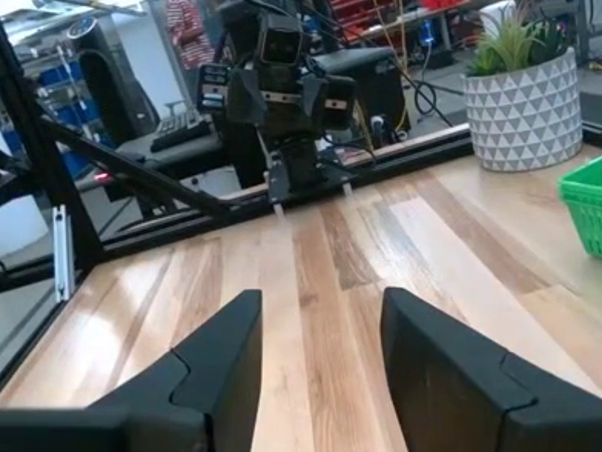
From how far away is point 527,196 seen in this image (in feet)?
1.864

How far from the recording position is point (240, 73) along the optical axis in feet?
1.831

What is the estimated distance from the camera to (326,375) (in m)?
0.387

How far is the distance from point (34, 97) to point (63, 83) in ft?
11.381

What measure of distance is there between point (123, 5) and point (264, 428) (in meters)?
4.320

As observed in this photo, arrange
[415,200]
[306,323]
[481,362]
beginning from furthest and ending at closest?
1. [415,200]
2. [306,323]
3. [481,362]

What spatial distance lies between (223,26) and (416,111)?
306.3 centimetres

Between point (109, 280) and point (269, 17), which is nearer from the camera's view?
point (269, 17)

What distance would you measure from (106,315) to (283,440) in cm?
35.2

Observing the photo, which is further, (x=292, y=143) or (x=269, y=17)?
(x=292, y=143)

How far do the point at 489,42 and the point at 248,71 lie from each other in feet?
1.013

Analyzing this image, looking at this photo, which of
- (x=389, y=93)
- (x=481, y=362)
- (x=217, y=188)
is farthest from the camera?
(x=389, y=93)

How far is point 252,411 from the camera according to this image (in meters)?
0.090

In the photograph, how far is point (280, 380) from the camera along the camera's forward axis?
0.397 m

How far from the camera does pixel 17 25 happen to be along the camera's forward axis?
372.8 cm

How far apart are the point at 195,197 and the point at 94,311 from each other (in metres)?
0.243

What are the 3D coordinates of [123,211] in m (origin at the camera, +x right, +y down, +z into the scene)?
(-0.330, -0.027, 0.905)

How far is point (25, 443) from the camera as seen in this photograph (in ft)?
0.110

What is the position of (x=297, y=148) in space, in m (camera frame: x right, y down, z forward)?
(-0.007, -0.115, 0.740)

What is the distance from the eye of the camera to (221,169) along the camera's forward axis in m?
1.188

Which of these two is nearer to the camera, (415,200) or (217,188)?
(415,200)

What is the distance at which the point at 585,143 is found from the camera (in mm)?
655

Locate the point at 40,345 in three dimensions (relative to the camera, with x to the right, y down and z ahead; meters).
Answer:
(-0.317, 0.145, 0.584)
